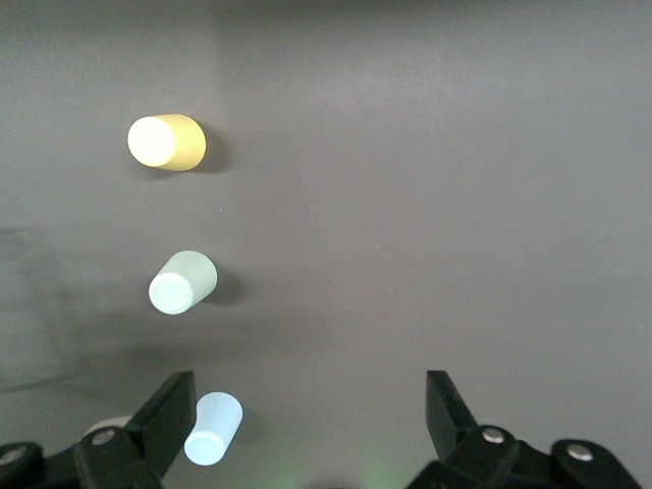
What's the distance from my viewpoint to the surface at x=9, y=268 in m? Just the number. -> 0.570
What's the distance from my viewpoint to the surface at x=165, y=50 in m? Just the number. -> 0.511
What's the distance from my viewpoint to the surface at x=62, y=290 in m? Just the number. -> 0.581
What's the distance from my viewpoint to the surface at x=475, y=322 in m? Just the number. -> 0.613
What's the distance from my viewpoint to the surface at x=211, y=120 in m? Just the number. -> 0.533
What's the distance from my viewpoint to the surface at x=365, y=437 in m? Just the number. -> 0.654
